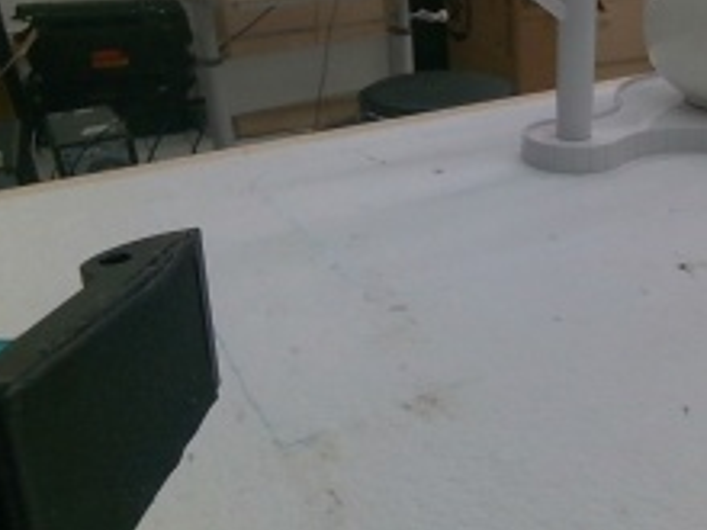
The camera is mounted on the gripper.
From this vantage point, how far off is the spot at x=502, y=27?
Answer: Somewhere near 223.2 centimetres.
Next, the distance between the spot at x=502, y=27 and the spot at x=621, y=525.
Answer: 227.9 centimetres
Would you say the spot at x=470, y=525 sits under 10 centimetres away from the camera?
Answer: No.
